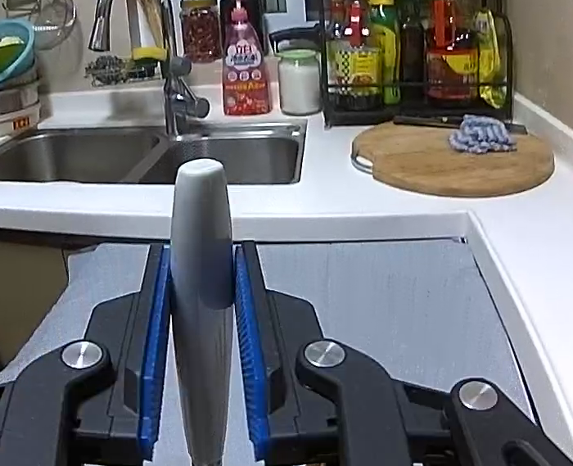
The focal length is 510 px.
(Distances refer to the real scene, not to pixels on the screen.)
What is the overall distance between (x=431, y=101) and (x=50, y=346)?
0.84 meters

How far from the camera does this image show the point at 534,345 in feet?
1.31

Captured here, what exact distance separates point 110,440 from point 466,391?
0.186 feet

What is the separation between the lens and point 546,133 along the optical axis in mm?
804

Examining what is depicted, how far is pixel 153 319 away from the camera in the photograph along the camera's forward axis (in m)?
0.10

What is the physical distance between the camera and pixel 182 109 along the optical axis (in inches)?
40.15

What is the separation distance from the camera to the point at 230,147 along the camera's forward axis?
1013 millimetres

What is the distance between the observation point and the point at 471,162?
2.420 ft

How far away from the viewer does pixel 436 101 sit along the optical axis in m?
0.98

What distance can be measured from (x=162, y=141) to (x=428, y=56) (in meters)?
0.59

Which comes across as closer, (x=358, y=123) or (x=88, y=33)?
(x=358, y=123)

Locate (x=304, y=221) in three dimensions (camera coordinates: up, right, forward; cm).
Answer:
(1.5, 2.3, 65.5)

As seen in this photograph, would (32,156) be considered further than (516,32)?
Yes

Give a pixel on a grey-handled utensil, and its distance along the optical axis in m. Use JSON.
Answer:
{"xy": [202, 282], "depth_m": 0.113}

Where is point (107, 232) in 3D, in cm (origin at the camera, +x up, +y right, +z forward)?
(-0.3, -25.2, 68.5)

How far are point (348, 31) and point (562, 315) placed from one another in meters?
0.72

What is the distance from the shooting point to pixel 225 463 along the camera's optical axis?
0.36 meters

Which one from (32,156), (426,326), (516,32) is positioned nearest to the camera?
(426,326)
